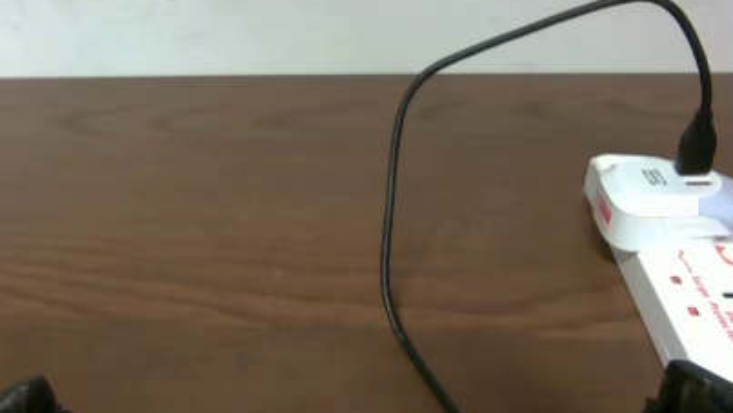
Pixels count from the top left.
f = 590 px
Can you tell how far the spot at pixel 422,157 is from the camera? 46.2 cm
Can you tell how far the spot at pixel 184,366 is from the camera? 29.7 cm
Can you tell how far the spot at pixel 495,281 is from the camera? 34.5 cm
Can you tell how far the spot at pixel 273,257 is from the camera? 36.8 cm
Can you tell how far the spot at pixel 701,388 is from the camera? 8.2 cm
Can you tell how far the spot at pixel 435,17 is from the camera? 57.1 cm
